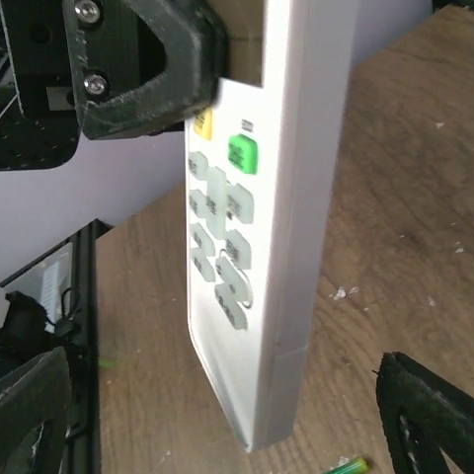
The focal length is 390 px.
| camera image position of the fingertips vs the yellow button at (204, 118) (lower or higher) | lower |
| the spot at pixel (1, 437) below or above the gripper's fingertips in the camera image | below |
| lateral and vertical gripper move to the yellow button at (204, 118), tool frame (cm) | left by 0.8 / up by 5.8 |
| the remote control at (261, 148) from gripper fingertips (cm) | 5.7 |
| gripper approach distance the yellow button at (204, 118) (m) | 0.021 |
